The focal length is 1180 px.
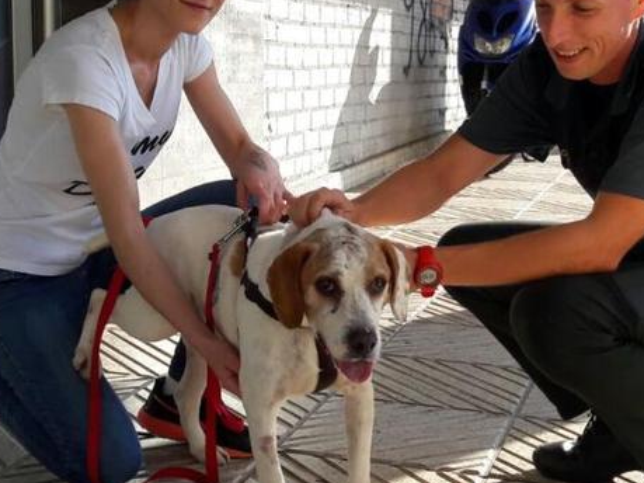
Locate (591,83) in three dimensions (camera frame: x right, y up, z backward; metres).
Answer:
(0.74, 0.44, -3.24)

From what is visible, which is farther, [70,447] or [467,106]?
[467,106]

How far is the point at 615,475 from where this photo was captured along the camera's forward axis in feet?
11.2

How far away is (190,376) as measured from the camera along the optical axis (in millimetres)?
3584

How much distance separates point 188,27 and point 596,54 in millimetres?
1124

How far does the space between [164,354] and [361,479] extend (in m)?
1.92

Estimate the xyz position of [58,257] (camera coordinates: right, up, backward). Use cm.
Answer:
(-77, -5, -346)

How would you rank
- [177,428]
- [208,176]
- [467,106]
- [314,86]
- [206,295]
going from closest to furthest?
[206,295] < [177,428] < [208,176] < [314,86] < [467,106]

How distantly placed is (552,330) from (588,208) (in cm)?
605

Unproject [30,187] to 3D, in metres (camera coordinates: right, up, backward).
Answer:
(-0.83, 0.15, -3.39)

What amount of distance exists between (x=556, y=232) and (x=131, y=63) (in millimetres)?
1311

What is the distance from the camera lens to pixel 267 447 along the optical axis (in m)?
2.91

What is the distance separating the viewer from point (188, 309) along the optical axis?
305 cm

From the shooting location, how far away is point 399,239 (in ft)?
23.6

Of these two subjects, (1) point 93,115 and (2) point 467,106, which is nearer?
(1) point 93,115

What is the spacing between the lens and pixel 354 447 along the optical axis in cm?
296

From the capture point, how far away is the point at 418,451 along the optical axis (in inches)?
146

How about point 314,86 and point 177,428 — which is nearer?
point 177,428

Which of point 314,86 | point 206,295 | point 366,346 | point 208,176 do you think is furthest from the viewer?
point 314,86

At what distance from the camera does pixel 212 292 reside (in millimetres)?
3141

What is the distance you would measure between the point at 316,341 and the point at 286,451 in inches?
36.9

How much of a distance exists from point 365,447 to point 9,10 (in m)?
3.76

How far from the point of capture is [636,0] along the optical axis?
2926mm
